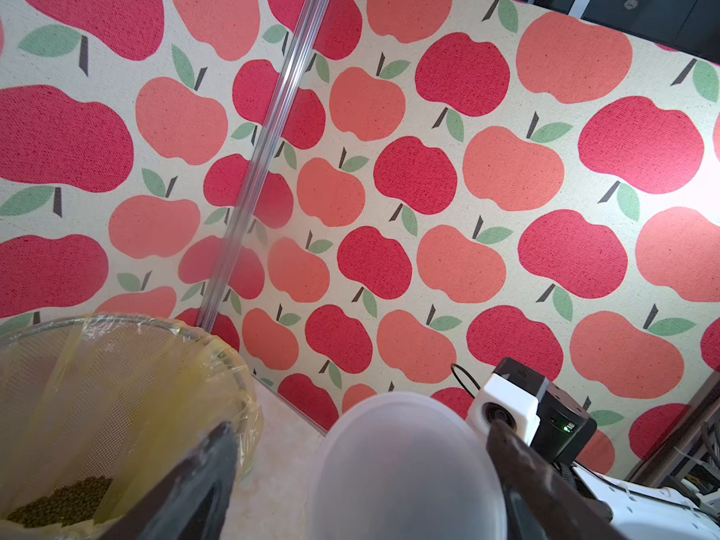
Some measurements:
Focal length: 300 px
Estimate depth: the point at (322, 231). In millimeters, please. around 745 mm
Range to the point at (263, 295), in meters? around 0.822 m
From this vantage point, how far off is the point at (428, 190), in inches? around 25.5 in
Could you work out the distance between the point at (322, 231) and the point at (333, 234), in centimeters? around 3.0 cm
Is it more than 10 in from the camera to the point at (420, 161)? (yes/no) yes
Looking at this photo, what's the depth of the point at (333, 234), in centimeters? around 73.5 cm
